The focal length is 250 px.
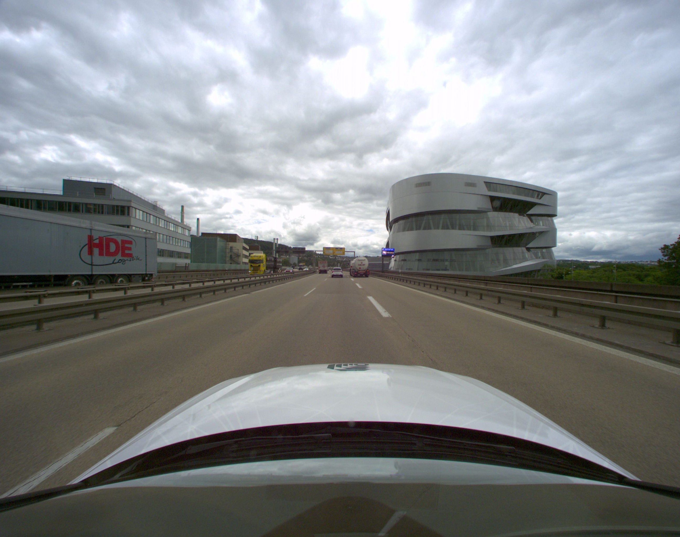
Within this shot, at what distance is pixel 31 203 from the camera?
149 ft

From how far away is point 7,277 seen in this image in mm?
10911

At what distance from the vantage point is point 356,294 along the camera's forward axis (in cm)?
1476

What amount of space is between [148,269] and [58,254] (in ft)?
18.8

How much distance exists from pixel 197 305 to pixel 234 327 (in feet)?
17.0

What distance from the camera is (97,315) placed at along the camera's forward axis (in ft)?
24.2

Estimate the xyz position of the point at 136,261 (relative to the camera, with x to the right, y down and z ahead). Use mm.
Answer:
(-13963, -369, 17044)

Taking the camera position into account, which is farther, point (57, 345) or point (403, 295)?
point (403, 295)

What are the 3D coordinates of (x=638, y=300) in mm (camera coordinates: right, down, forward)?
(7053, 790, 6110)

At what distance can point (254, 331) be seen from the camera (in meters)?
6.24

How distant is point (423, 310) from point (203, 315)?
7.49 m

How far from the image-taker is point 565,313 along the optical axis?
24.7 ft

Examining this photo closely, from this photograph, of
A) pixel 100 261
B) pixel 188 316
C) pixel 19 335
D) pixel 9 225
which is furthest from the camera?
pixel 100 261

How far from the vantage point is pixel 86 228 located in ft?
45.0

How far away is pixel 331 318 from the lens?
7.70m

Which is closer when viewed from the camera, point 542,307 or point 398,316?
point 398,316

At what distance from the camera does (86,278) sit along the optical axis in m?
13.9

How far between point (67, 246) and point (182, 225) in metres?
73.3

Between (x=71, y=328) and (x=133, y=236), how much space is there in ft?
44.3

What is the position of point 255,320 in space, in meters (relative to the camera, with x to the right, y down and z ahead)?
(-2.65, 1.56, 7.58)

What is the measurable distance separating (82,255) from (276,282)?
1507 centimetres

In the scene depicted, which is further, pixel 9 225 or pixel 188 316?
pixel 9 225

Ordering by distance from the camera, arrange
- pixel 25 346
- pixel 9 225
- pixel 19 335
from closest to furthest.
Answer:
pixel 25 346 < pixel 19 335 < pixel 9 225
